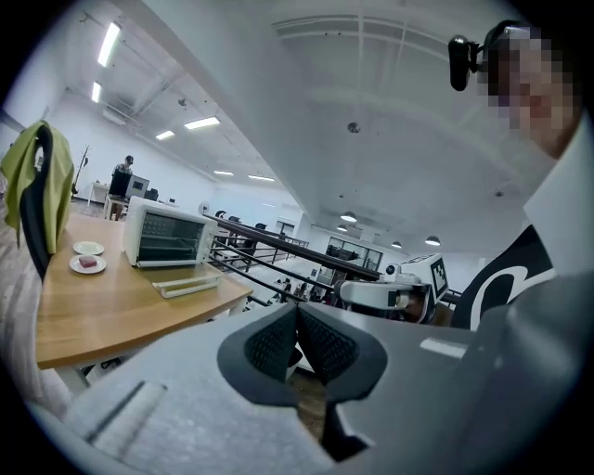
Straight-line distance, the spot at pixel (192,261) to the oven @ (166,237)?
~18.9 cm
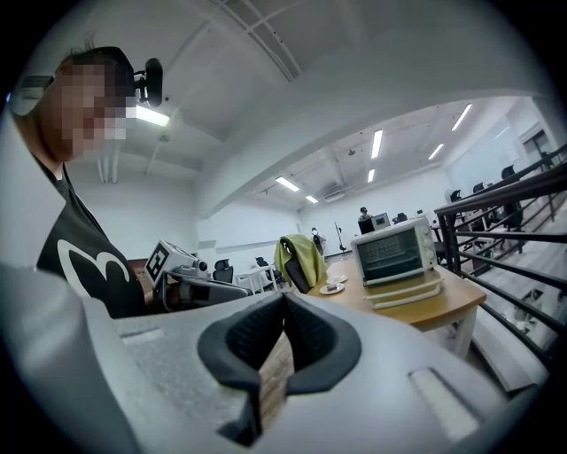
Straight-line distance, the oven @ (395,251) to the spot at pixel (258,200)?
~434.7 cm
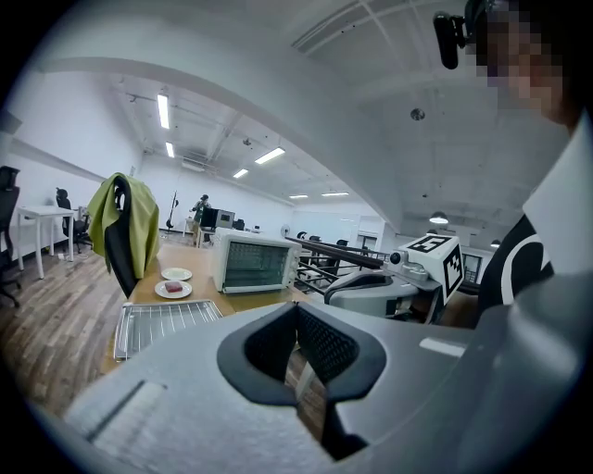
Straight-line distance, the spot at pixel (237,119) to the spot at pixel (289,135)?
~230.2 cm
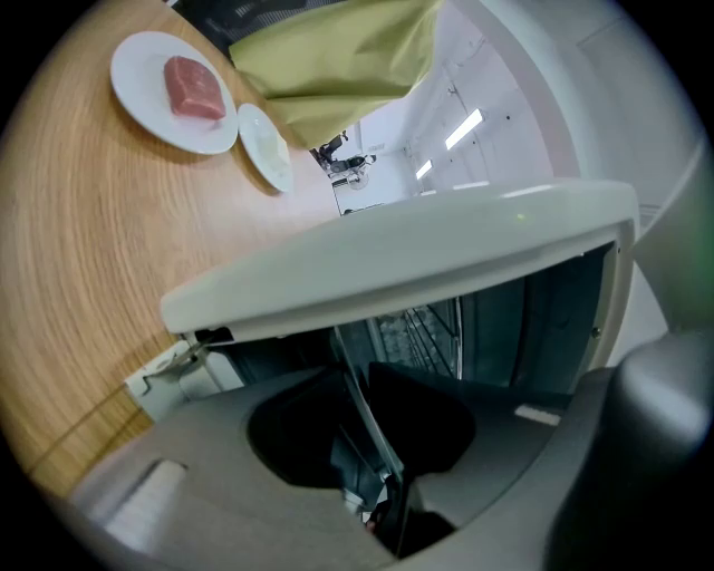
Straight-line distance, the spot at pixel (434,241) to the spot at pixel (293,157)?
~43.4 cm
